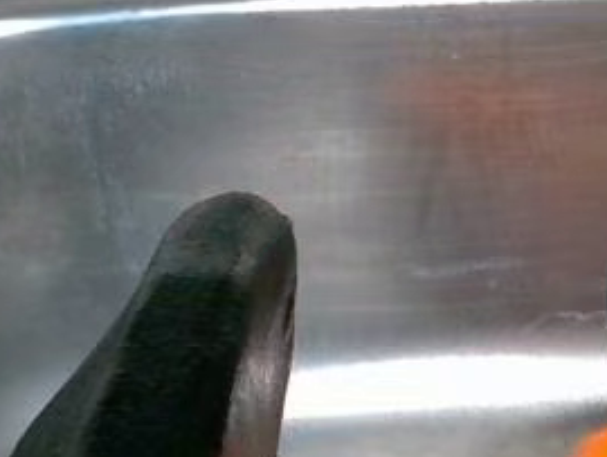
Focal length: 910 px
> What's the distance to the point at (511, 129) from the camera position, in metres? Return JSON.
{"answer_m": 0.328}
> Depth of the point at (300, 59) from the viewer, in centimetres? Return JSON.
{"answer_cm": 31.1}
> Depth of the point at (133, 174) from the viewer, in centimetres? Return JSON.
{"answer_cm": 32.5}
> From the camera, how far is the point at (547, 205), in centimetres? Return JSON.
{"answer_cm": 34.5}
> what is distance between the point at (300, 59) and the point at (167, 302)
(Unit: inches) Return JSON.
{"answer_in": 9.6}
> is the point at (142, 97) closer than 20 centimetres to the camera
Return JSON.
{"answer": false}
